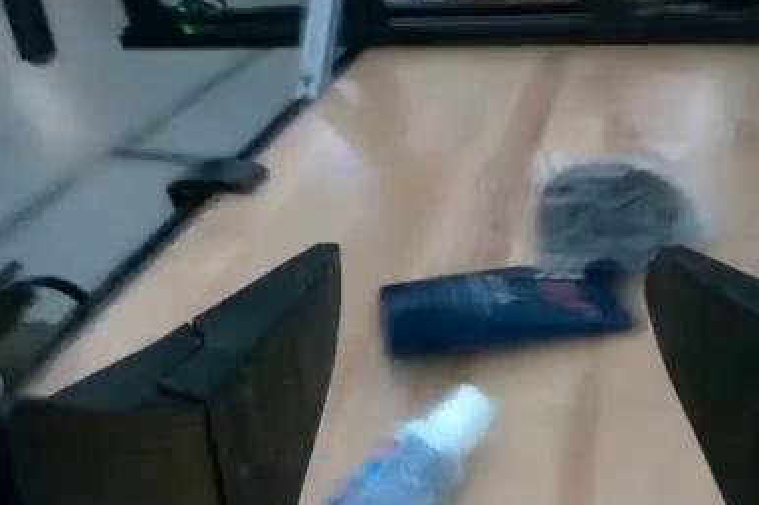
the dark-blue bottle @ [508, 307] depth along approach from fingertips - 5 in
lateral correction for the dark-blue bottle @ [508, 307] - Right
